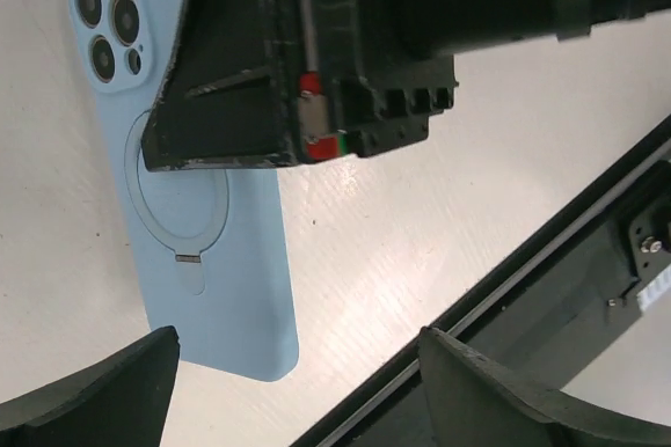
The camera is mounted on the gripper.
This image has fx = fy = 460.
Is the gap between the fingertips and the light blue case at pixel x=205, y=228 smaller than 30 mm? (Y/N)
N.

